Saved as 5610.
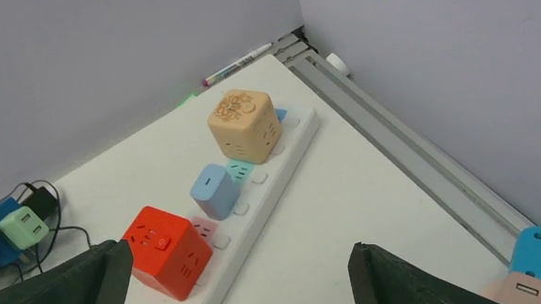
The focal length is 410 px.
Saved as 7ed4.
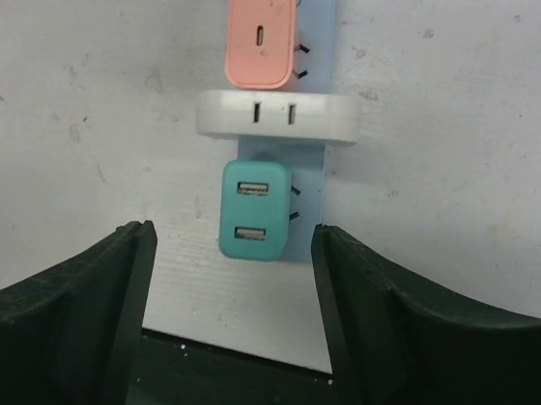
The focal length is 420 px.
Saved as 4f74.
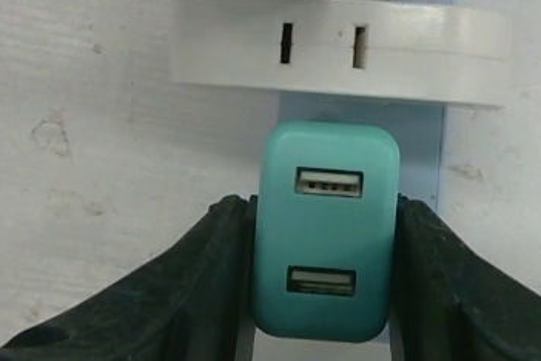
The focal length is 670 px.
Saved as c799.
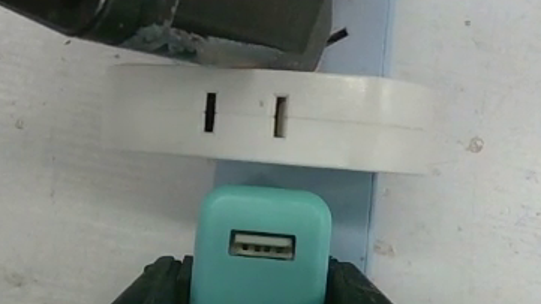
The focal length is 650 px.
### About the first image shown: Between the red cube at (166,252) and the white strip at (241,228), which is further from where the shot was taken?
The white strip, by depth.

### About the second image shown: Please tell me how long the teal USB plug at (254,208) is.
Estimated 0.040 metres.

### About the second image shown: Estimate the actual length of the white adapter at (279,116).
I make the white adapter at (279,116) about 0.060 metres.

